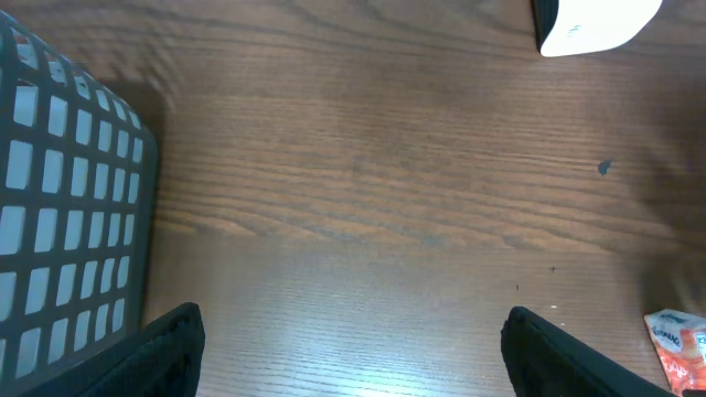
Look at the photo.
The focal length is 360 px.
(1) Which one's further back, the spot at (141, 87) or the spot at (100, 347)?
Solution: The spot at (141, 87).
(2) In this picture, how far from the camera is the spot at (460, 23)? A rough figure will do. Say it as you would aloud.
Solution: Thirty-seven centimetres.
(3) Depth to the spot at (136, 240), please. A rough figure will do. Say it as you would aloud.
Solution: Thirty-three centimetres.
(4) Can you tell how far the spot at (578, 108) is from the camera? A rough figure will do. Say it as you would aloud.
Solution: Thirty-five centimetres.
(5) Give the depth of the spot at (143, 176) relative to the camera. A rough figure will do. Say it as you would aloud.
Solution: Thirty-three centimetres.
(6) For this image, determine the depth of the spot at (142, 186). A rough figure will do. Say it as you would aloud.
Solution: Thirty-three centimetres.
